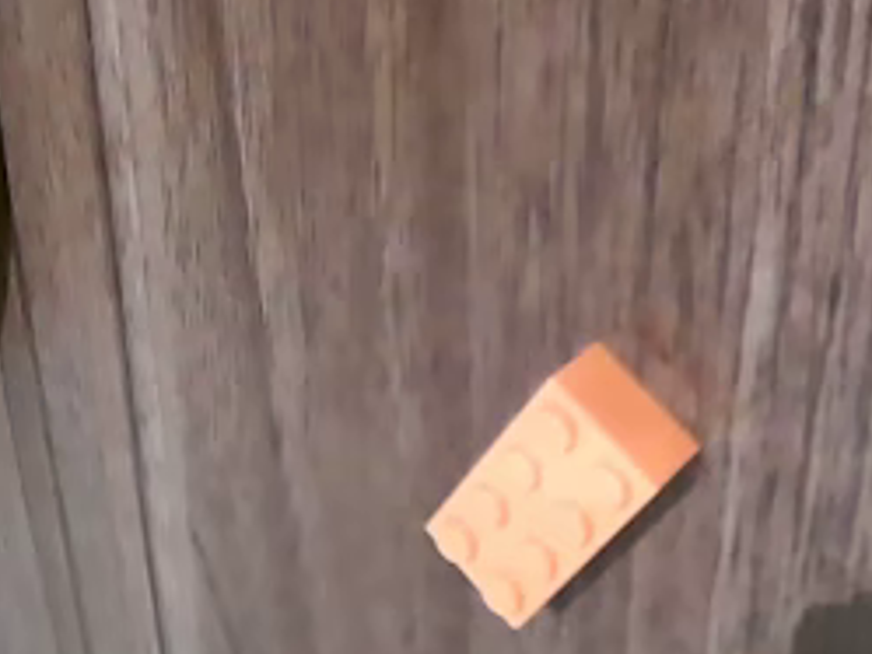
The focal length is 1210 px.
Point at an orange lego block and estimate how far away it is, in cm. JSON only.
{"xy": [579, 463], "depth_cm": 13.0}
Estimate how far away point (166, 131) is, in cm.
17.2
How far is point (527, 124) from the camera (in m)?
0.13
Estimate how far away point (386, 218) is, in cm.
15.1
